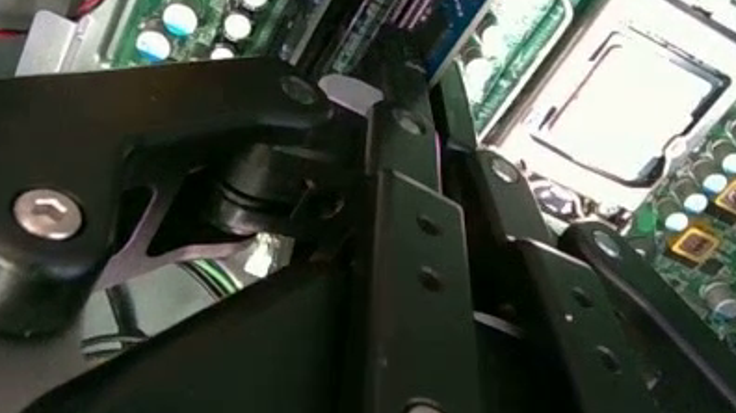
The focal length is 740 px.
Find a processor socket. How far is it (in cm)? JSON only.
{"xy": [627, 95], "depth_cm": 18.1}
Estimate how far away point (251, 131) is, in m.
0.11
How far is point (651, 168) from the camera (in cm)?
19.1
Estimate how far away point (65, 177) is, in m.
0.08
